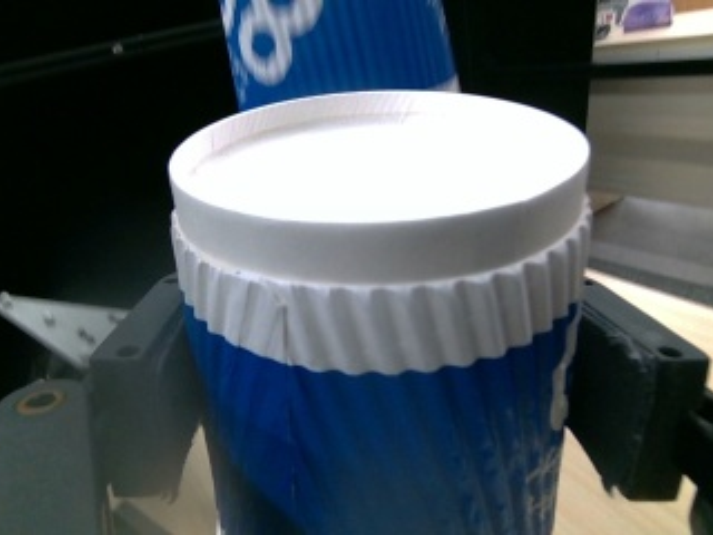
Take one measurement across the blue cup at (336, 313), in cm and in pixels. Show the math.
Actual size: about 5.4 cm
Opposite edges: (186, 313), (578, 313)
Size in pixels = 578 - 186 = 392 px
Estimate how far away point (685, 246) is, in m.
1.726
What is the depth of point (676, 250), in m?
1.714
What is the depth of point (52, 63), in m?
1.060
